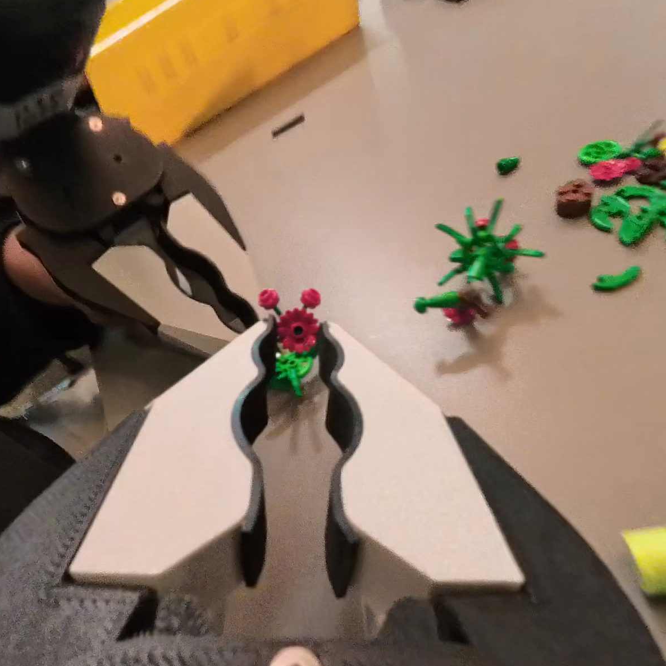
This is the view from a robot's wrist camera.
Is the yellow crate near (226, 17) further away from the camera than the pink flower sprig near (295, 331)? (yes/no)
yes
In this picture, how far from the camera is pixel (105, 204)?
roughly 8.1 inches
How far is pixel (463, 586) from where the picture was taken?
roughly 2.5 inches
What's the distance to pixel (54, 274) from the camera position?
roughly 7.5 inches
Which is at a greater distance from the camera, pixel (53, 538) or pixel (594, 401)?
pixel (594, 401)
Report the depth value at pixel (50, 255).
roughly 7.5 inches
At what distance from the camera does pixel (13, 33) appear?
roughly 5.4 inches
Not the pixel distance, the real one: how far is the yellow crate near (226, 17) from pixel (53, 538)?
roughly 19.8 inches
